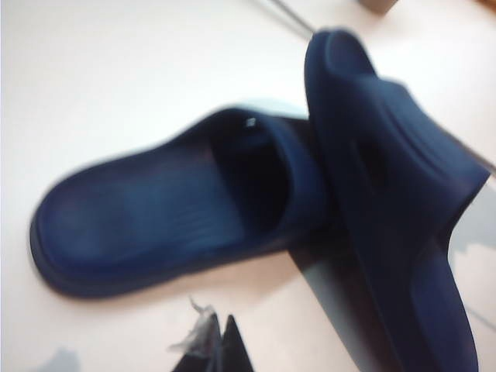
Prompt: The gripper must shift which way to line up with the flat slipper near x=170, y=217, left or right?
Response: Going by the photo, left.

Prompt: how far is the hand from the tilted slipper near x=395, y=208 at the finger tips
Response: My estimate: 157 mm.

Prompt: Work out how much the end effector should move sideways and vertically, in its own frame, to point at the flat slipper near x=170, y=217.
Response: It's 49 mm left and 54 mm down in the gripper's frame.

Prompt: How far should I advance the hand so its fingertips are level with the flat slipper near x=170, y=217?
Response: 132 mm or so.

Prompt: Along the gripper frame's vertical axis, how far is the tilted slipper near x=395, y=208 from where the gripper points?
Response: Move the gripper 38 mm down.

